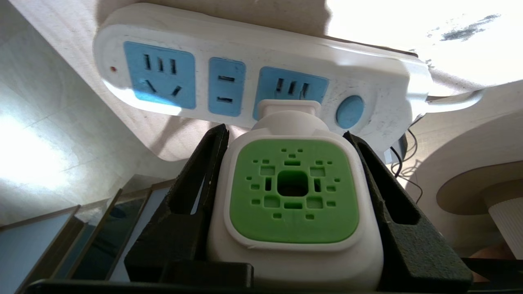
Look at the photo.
How far would I have to move to get from the power strip to the round blue button in a straight line? No need to be exact.
3 in
distance from camera to the round blue button? No need to be exact.
6 in
Does a 1.4 in opening suffice to grasp the round blue button across its width? Yes or no?
yes
Guess how far the power strip is from the lens. No need to be exact.
5 in
